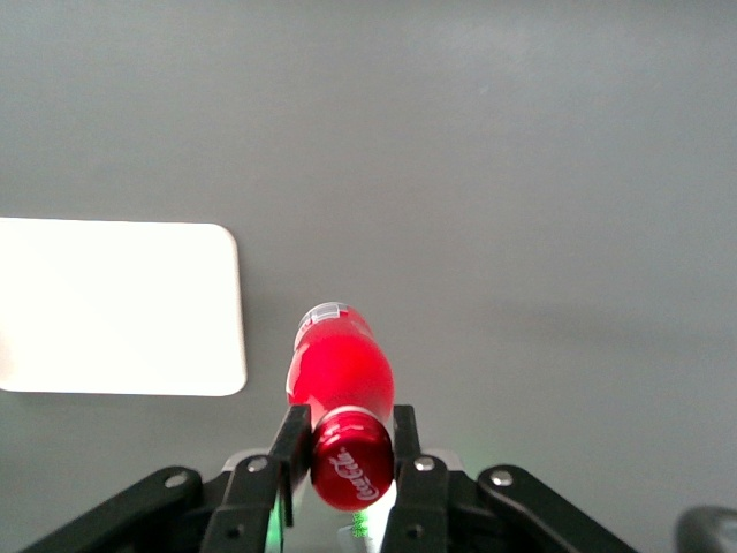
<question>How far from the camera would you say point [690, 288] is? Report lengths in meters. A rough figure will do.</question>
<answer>0.64 m</answer>
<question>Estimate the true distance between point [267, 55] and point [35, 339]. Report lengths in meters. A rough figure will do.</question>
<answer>0.52 m</answer>
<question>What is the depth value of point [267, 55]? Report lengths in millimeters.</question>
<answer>531 mm</answer>
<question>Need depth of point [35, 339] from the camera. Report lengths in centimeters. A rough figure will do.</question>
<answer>64 cm</answer>
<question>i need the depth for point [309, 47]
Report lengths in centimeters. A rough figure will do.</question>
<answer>53 cm</answer>
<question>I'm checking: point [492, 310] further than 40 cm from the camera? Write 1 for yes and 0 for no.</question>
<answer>1</answer>
